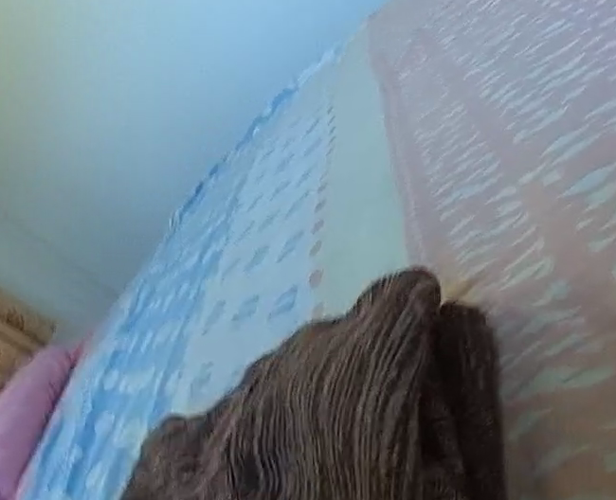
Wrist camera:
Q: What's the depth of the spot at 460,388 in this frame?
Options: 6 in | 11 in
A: 6 in
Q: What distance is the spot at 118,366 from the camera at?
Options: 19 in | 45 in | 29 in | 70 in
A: 29 in
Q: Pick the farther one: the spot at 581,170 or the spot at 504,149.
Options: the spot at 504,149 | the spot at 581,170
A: the spot at 504,149
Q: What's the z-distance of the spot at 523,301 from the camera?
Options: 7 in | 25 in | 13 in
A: 7 in
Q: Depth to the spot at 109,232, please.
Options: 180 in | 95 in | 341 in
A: 95 in
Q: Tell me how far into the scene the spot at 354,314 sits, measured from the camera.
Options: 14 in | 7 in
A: 7 in
